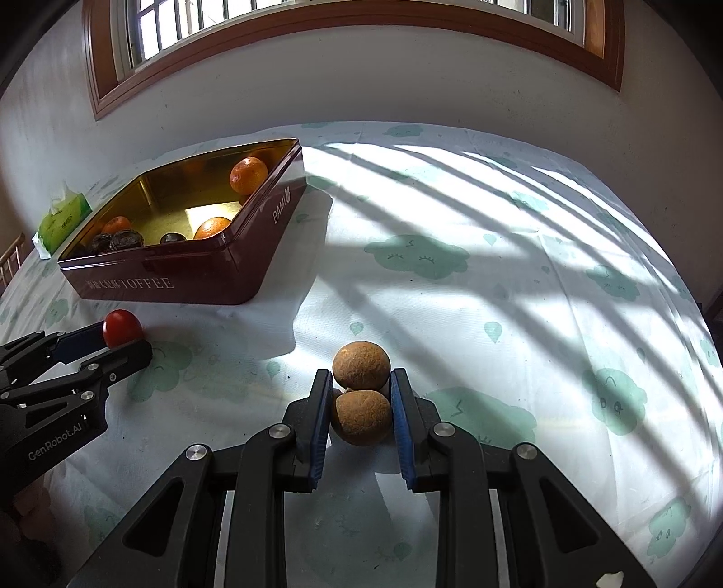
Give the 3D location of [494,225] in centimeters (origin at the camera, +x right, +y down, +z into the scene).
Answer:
(11.6, -6.9, 21.2)

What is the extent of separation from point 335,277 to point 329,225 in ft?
0.20

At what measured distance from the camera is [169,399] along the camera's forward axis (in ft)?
0.40

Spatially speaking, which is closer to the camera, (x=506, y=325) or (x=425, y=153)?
(x=506, y=325)

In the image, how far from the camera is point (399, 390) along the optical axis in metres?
0.10

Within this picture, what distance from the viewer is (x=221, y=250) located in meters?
0.14

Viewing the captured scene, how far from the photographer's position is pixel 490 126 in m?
0.48

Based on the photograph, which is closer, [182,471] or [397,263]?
[182,471]

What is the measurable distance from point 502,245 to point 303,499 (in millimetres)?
211

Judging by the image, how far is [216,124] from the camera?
535 millimetres

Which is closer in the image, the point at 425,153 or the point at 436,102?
the point at 425,153

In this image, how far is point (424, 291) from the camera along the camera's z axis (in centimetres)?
16.6

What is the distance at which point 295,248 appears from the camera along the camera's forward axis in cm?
19.7

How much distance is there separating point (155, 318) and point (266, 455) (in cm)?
15.6

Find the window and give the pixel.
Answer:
[316,17]

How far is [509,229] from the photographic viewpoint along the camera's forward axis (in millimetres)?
210

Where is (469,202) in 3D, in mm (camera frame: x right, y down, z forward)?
(105, -100, 238)

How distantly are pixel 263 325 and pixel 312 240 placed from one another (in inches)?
3.15
